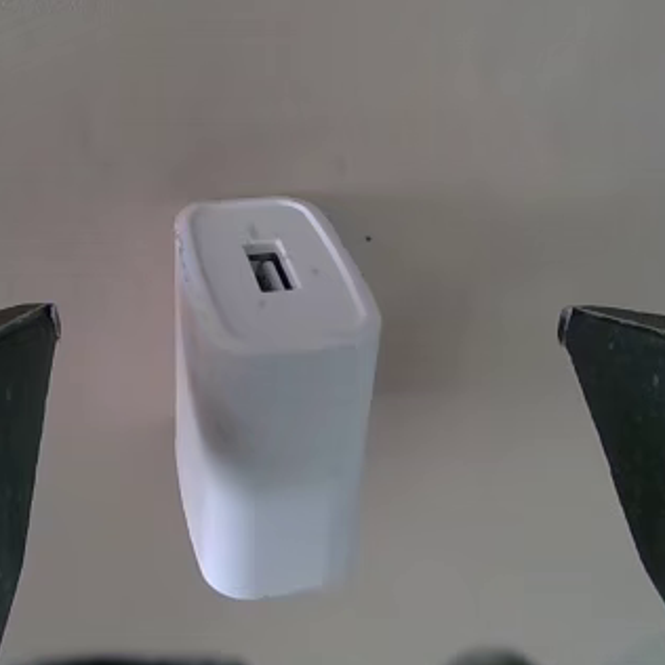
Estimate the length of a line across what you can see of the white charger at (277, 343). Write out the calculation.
True size: about 5.4 cm
Edge pixels: (276, 198), (281, 594)
Size in the image = sqrt((281 - 276)^2 + (594 - 198)^2) = 396 px
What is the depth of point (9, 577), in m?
0.086
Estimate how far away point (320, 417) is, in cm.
9.5
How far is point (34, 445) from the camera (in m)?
0.101
